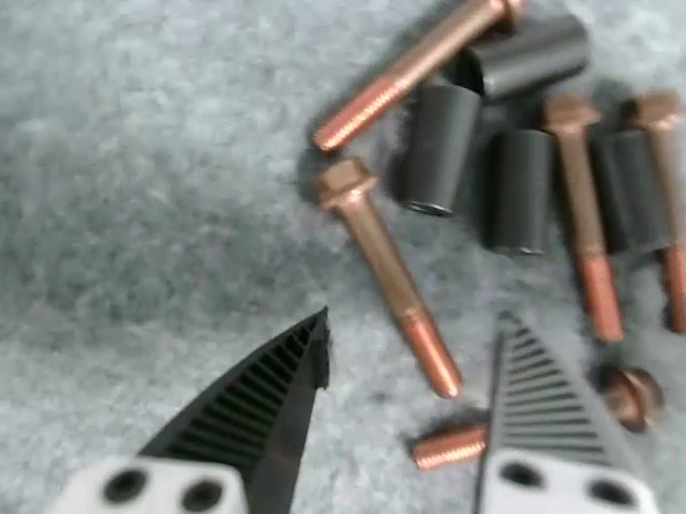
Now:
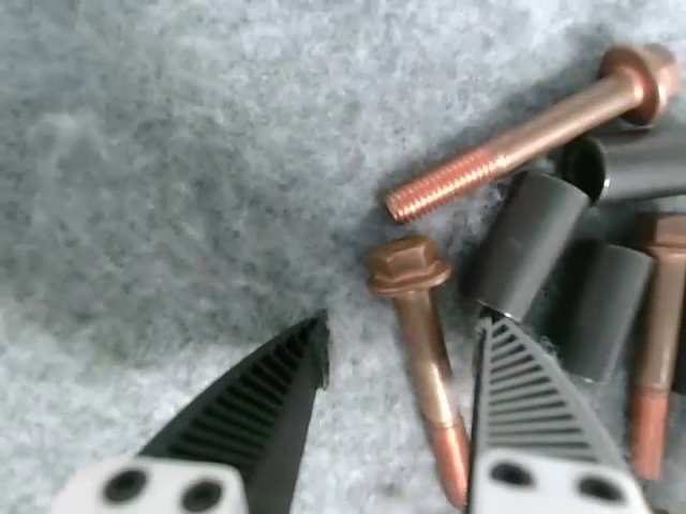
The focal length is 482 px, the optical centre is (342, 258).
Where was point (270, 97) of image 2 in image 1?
[199, 76]
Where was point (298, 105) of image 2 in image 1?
[223, 76]
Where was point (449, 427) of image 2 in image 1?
[417, 319]
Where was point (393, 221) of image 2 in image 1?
[325, 155]
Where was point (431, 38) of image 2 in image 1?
[319, 2]
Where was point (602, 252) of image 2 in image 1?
[506, 137]
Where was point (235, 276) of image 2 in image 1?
[200, 226]
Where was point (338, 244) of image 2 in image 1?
[282, 184]
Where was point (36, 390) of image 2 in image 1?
[49, 360]
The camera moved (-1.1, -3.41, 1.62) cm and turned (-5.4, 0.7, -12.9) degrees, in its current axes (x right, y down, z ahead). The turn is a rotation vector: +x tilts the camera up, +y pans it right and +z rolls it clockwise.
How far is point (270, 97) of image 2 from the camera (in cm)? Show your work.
Match in image 1: (199, 76)
Lens distortion: small
Without the rotation = (199, 76) rotated by (5.4, -0.7, 12.9) degrees = (238, -8)
Disparity in y = -8 - 97 = -105 px
Pixels from centre = -8 - 258 = -266 px
Depth = (focal length * move down - pixels from centre * move ahead) / disparity = (482 * (-3.41) - (-266) * 1.62) / (-105) = (-1643.62 - (-430.92)) / (-105) = -1212.7 / (-105) = 11.5 cm
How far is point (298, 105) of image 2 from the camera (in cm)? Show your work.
Match in image 1: (223, 76)
Lens distortion: small
Without the rotation = (223, 76) rotated by (5.4, -0.7, 12.9) degrees = (262, -2)
Disparity in y = -2 - 105 = -107 px
Pixels from centre = -2 - 258 = -260 px
Depth = (focal length * move down - pixels from centre * move ahead) / disparity = (482 * (-3.41) - (-260) * 1.62) / (-107) = (-1643.62 - (-421.2)) / (-107) = -1222.42 / (-107) = 11.4 cm
